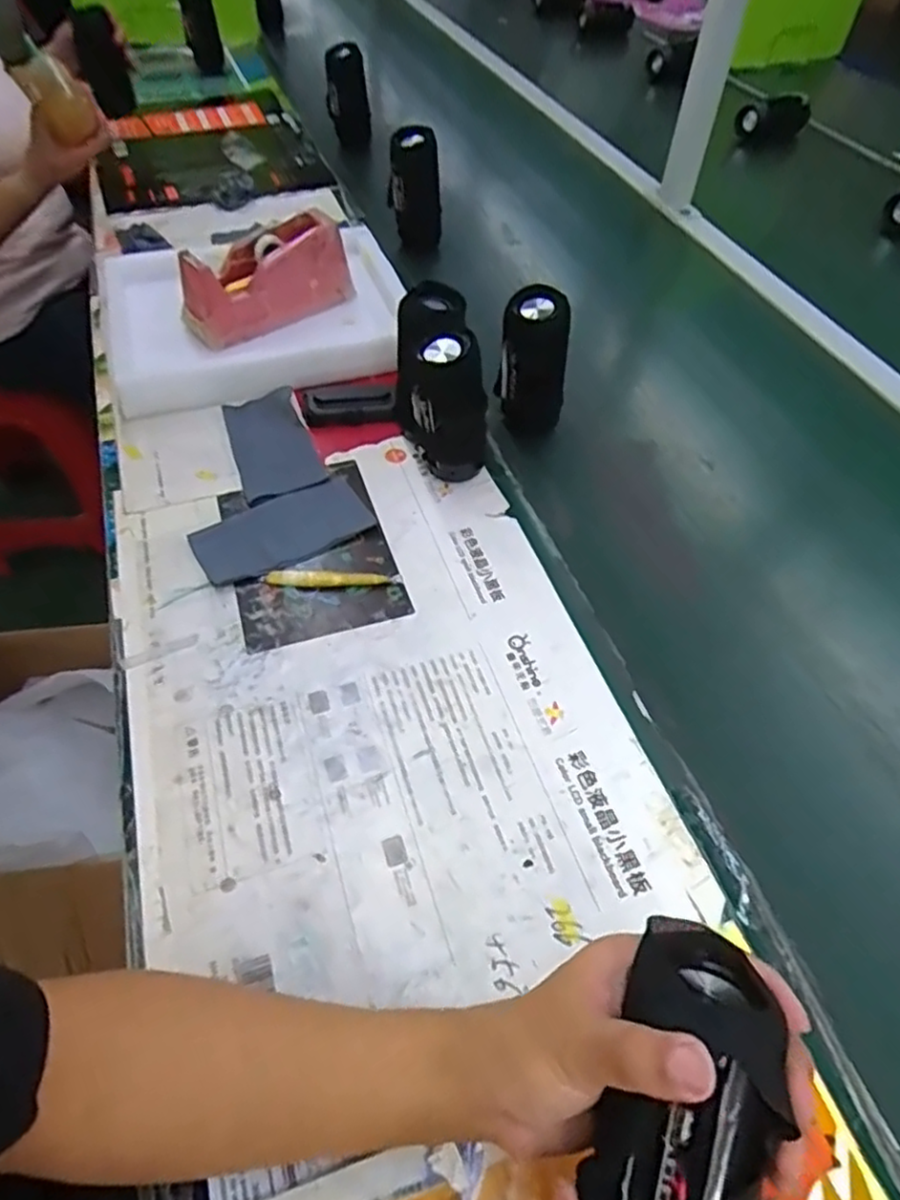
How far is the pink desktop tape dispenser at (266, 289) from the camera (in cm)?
82.7
